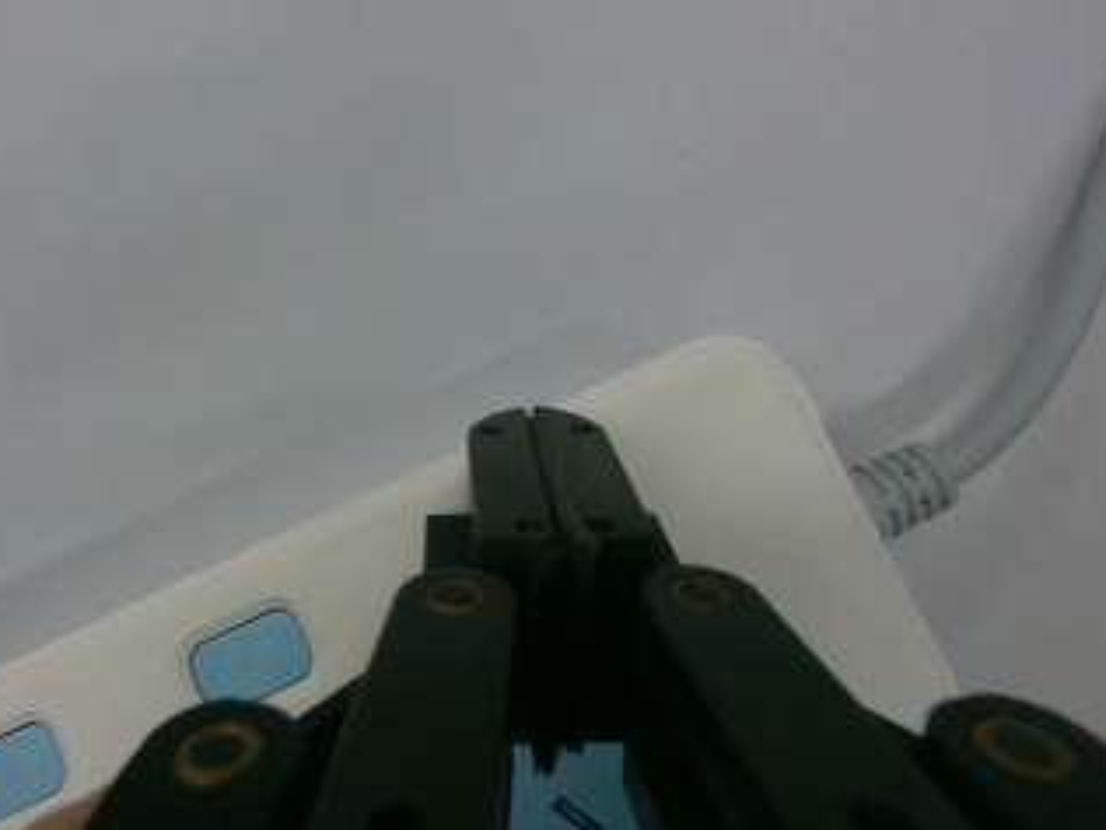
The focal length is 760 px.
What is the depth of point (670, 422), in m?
0.114
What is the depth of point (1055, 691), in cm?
13.4
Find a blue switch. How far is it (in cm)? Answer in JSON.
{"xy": [250, 660], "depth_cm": 11.5}
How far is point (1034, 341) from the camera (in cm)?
14.0
